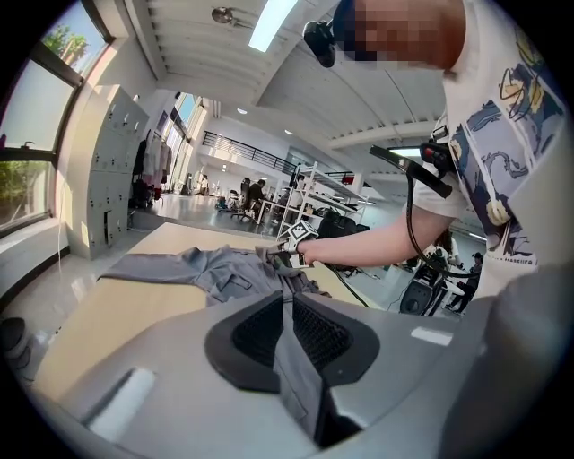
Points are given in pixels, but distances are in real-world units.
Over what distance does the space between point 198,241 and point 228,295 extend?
42.5cm

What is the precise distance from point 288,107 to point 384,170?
3.069 m

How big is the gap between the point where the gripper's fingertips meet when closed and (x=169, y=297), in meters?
0.366

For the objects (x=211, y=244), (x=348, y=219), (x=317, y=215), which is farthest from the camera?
(x=317, y=215)

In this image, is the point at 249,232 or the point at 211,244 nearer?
the point at 211,244

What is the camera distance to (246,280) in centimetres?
45.3

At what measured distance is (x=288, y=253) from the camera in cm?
48.1

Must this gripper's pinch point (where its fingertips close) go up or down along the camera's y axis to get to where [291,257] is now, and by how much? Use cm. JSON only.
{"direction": "down", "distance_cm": 5.5}

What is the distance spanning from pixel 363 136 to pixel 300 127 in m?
1.316

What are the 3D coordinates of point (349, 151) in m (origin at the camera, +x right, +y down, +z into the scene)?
(1.628, -1.925, 2.959)

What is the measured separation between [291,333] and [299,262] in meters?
0.219

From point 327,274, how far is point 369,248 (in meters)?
0.468

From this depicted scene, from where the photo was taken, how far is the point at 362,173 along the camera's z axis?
3.605 meters

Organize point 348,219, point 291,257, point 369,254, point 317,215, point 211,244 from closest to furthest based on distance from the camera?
point 369,254 < point 291,257 < point 211,244 < point 348,219 < point 317,215

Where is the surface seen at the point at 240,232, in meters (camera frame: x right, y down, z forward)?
(-0.932, 0.116, 2.793)

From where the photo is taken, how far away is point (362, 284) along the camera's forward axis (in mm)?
2474

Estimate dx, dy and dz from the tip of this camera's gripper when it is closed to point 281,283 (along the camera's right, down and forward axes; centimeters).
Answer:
(-2.2, 16.5, 38.8)

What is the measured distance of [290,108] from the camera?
209.6 cm

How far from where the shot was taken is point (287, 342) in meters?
0.257

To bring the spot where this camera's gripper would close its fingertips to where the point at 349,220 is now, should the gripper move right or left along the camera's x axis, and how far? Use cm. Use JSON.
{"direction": "right", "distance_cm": 92.8}

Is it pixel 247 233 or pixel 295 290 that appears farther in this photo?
pixel 247 233

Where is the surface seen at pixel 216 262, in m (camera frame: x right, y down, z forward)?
(-0.275, 0.142, 0.504)

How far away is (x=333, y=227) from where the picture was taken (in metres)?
2.106

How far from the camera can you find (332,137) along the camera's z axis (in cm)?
273.9

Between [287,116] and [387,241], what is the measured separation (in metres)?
3.084

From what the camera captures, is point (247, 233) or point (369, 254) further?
point (247, 233)

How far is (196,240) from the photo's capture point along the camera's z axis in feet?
2.093
